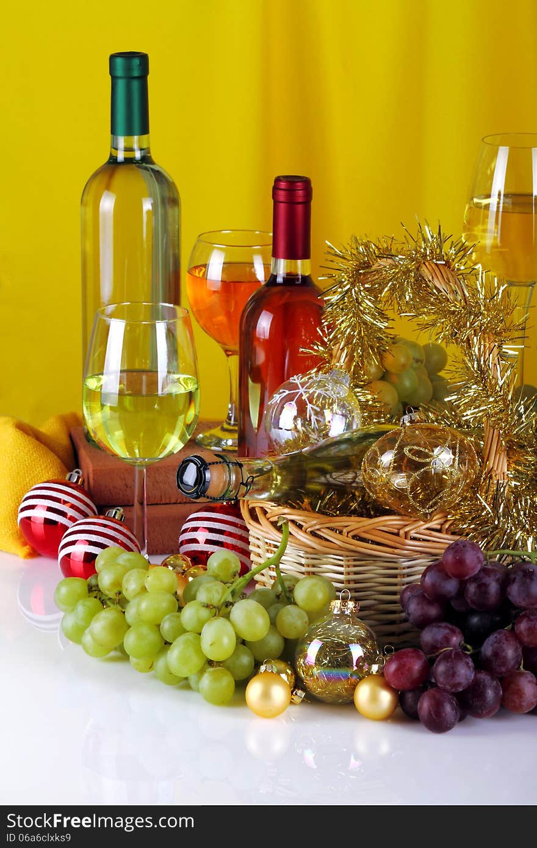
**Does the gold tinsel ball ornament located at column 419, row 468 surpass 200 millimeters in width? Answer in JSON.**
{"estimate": false}

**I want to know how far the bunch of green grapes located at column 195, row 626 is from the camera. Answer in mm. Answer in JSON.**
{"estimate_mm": 1055}

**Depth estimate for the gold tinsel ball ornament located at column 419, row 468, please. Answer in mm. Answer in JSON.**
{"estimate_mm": 1109}

